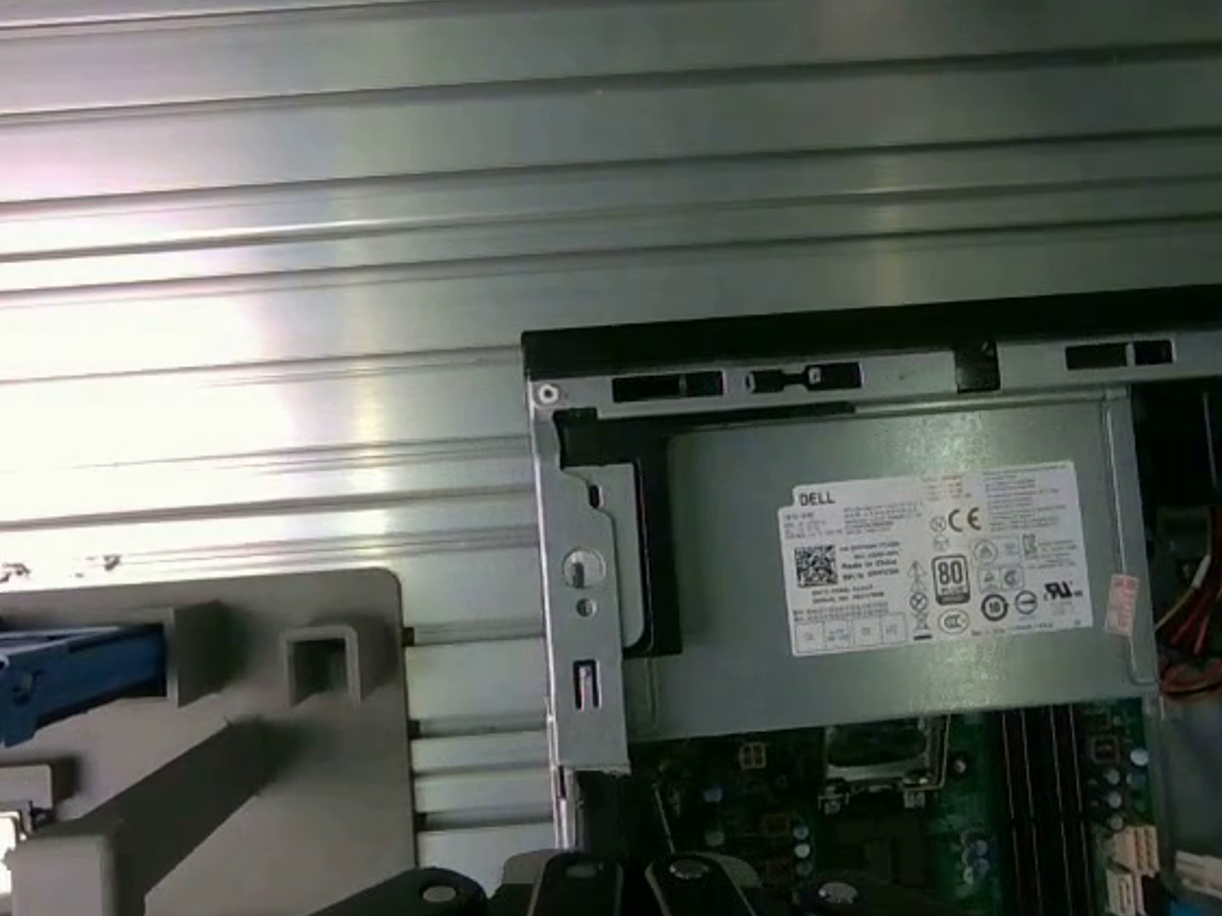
the disk depth (from camera): 235 mm
farther target (the ribbed metal desk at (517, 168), the grey power supply): the ribbed metal desk
the grey power supply breadth: 91 mm
